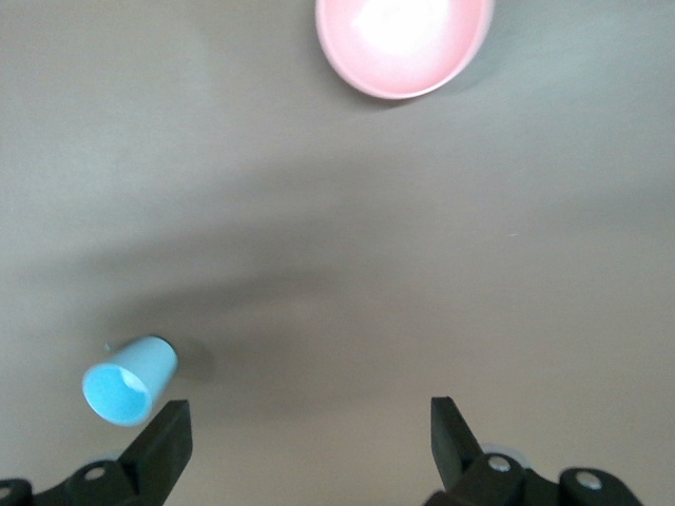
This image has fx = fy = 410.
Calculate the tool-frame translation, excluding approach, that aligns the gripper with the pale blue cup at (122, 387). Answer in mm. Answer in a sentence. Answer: Aligning the claw with the pale blue cup at (122, 387) in gripper coordinates takes 240 mm to the left and 130 mm down.
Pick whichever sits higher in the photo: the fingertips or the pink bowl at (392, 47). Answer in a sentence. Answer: The pink bowl at (392, 47) is higher in the photo.
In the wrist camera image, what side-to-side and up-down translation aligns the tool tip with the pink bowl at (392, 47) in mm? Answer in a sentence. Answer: Go 61 mm to the right and 221 mm up.
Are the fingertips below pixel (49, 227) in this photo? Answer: Yes.
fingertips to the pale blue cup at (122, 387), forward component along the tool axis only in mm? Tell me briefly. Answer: Roughly 298 mm.
